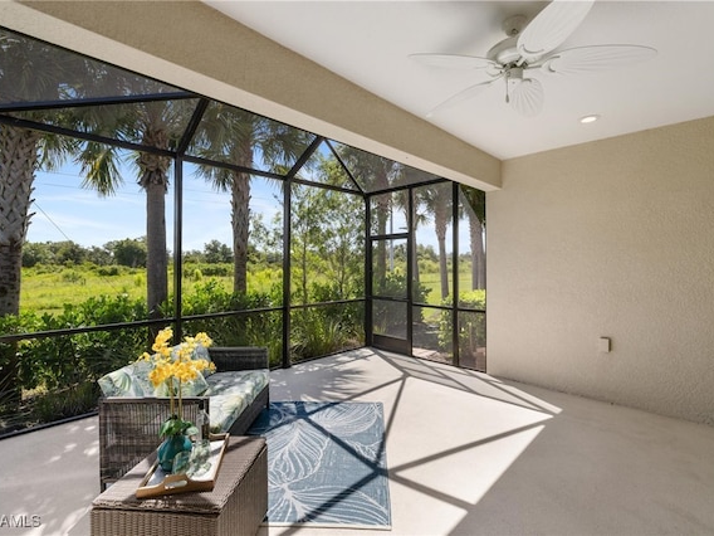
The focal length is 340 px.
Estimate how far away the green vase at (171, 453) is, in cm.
161.2
